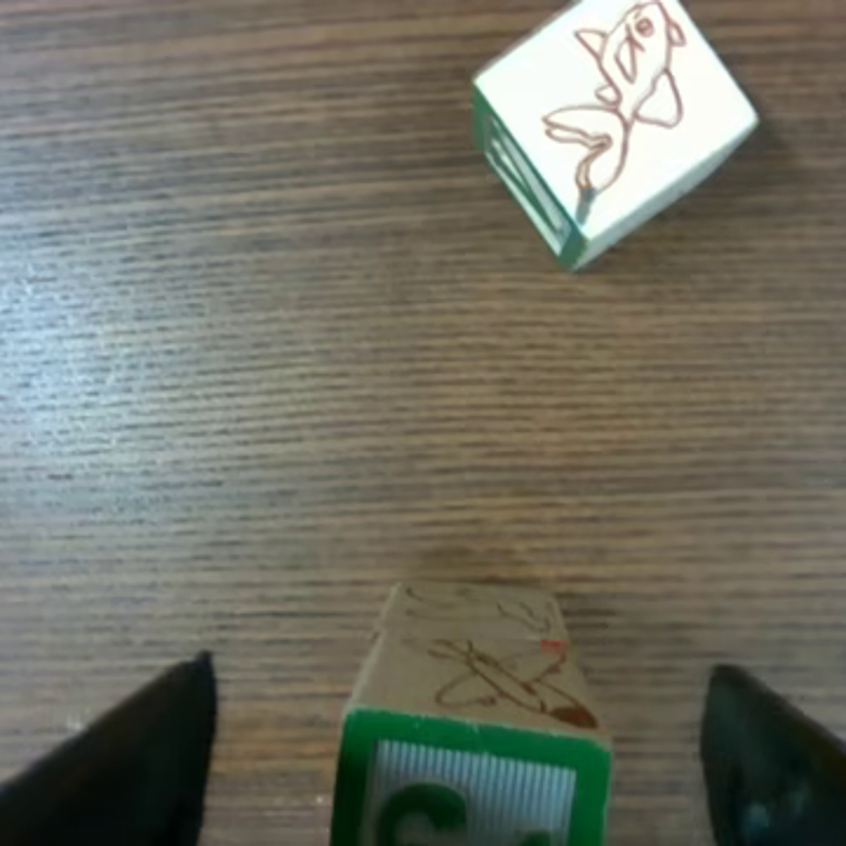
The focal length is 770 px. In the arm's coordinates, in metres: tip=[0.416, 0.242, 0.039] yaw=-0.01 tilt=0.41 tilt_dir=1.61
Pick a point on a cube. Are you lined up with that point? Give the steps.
Cube: pixel (473, 767)
Where the gripper would land: (456, 700)
Error right in the picture: about 0.002 m
Error up in the picture: about -0.003 m
Picture right, in the arm's axes = (cos(yaw), sin(yaw)) = (cos(-0.01), sin(-0.01)) = (1.000, -0.010)
Picture up, in the arm's axes = (-sin(yaw), cos(yaw)) = (0.010, 1.000)
Move = error right * picture right + error up * picture up = 0.002 * (1.000, -0.010) + (-0.003) * (0.010, 1.000) = (0.002, -0.003) m
Goal = tip + move = (0.416, 0.242) + (0.002, -0.003) = (0.418, 0.239) m
Length of the move = sqrt(0.002^2 + (-0.003)^2) = 0.004 m
Lined up (within 0.02 m)? 0.004 < 0.02, so yes
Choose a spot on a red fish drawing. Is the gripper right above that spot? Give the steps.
Red fish drawing: pixel (635, 48)
Where the gripper would land: (456, 700)
Error right in the picture: about 0.025 m
Error up in the picture: about 0.088 m
Picture right, in the arm's axes = (cos(yaw), sin(yaw)) = (cos(-0.01), sin(-0.01)) = (1.000, -0.010)
Picture up, in the arm's axes = (-sin(yaw), cos(yaw)) = (0.010, 1.000)
Move = error right * picture right + error up * picture up = 0.025 * (1.000, -0.010) + 0.088 * (0.010, 1.000) = (0.026, 0.088) m
Goal = tip + move = (0.416, 0.242) + (0.026, 0.088) = (0.442, 0.330) m
Length of the move = sqrt(0.026^2 + 0.088^2) = 0.092 m
Lined up (within 0.02 m)? 0.092 >= 0.02, so no
